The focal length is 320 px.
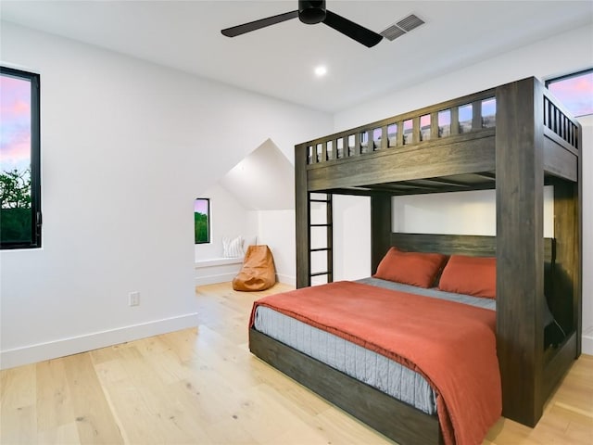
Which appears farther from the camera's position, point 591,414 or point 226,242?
point 226,242

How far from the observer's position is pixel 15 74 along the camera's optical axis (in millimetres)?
2561

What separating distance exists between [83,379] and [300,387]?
152 centimetres

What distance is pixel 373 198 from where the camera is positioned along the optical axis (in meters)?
3.98

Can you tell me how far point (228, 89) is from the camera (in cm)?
364

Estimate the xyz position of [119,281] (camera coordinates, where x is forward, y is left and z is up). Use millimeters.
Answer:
(2957, 1614, -538)

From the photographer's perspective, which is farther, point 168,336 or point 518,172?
point 168,336

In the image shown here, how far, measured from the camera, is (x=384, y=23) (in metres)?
2.51

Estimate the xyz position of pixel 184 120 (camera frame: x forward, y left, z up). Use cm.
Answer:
(334, 115, 105)

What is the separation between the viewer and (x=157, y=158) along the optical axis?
3.17 metres

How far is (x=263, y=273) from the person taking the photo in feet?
16.7

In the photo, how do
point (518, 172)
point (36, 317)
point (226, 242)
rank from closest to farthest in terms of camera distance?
point (518, 172) → point (36, 317) → point (226, 242)

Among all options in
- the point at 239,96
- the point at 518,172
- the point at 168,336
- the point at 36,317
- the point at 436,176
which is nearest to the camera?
the point at 518,172

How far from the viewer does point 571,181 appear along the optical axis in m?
2.47

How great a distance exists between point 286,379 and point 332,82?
3020mm

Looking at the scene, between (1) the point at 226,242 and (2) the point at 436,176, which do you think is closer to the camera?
(2) the point at 436,176

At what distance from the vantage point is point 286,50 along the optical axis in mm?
2891

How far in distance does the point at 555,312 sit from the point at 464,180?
1306mm

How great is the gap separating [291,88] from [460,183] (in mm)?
2125

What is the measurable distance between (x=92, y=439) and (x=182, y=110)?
2813 millimetres

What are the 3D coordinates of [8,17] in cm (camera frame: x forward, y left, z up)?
(240, 214, 152)

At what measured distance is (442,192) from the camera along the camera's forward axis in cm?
344

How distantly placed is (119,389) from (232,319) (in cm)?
153
